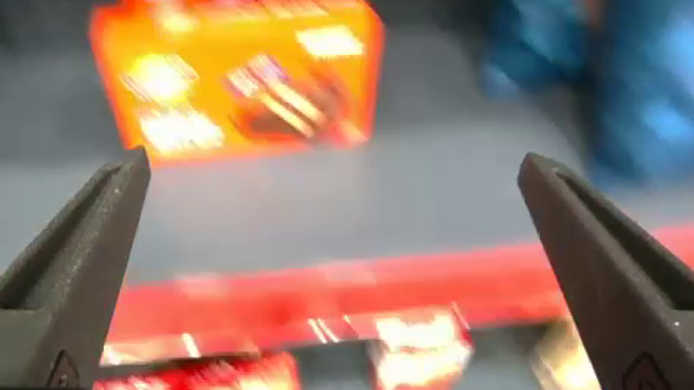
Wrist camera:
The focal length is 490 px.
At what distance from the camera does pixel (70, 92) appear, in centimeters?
I'd say 41.7cm.
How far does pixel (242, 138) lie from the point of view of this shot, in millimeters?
It's about 360mm away.
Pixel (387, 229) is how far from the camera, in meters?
Pixel (387, 229) sits about 0.319m away.
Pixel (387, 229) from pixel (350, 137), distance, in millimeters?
About 94mm.
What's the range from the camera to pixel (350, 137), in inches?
Approximately 15.0in.
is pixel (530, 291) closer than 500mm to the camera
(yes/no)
Yes
